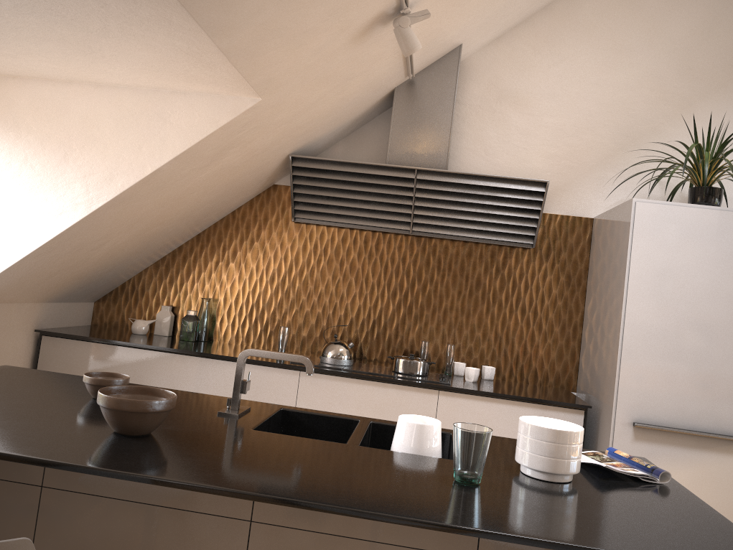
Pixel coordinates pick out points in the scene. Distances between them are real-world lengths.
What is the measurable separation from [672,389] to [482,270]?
1307mm

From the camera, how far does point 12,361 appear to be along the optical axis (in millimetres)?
3497

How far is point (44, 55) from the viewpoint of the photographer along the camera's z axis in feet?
8.66

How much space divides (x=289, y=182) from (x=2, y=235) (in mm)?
1730

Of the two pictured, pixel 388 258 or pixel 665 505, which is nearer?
pixel 665 505

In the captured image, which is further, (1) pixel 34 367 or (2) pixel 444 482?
(1) pixel 34 367

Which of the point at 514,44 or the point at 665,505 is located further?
the point at 514,44

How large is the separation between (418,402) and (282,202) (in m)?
1.60

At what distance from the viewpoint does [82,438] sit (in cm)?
164

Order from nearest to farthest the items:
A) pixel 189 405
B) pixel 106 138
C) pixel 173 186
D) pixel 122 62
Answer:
pixel 189 405 → pixel 122 62 → pixel 106 138 → pixel 173 186

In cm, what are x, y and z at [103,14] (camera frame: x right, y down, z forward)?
(-89, -88, 211)

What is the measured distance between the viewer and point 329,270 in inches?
162

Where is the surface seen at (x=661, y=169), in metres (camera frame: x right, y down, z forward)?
(1.71, -0.61, 3.66)

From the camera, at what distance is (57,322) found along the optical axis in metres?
3.87

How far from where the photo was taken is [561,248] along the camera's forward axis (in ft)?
13.0

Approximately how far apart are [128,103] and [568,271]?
2.69m

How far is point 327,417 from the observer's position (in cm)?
232

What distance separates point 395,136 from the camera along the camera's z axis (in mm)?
3789

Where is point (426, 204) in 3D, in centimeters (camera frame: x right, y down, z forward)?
(37, -43, 386)

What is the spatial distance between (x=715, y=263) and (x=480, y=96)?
68.3 inches

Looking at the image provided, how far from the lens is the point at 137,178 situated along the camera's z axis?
2941 mm

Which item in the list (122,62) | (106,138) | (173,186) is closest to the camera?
(122,62)

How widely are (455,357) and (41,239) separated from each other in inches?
95.2
